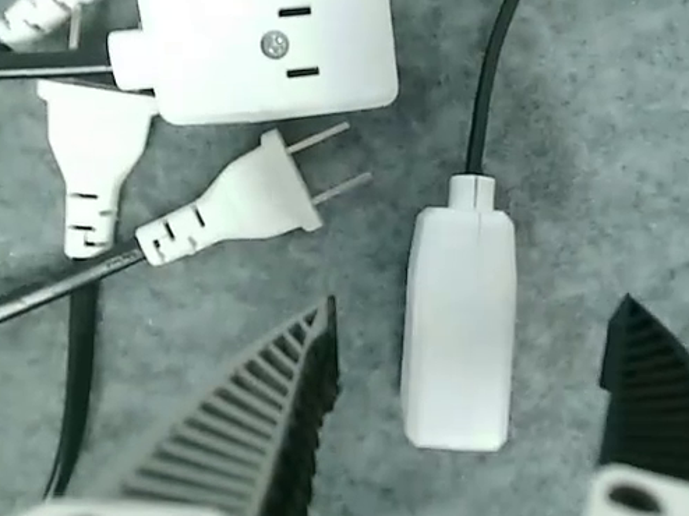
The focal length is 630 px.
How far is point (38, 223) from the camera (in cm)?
14.2
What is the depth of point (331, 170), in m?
0.152
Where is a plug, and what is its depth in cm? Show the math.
Pixel: (246, 205)
Edge pixels: (241, 156), (260, 239)
Span in pixels = sqrt((260 - 241)^2 + (239 - 156)^2) = 85 px
True span ≈ 1.9 cm
Distance from the camera = focal length * true span / span in pixels = 630 * 1.9 / 85 = 14.1 cm
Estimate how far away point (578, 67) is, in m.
0.159
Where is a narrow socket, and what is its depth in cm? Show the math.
Pixel: (460, 328)
Edge pixels: (452, 450), (468, 174)
Span in pixels = sqrt((468 - 452)^2 + (450 - 174)^2) = 276 px
True span ≈ 5.9 cm
Distance from the camera = focal length * true span / span in pixels = 630 * 5.9 / 276 = 13.5 cm
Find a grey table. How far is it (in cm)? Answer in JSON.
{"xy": [686, 190], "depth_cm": 16.5}
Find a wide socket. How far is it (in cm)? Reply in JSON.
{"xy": [261, 38], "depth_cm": 13.1}
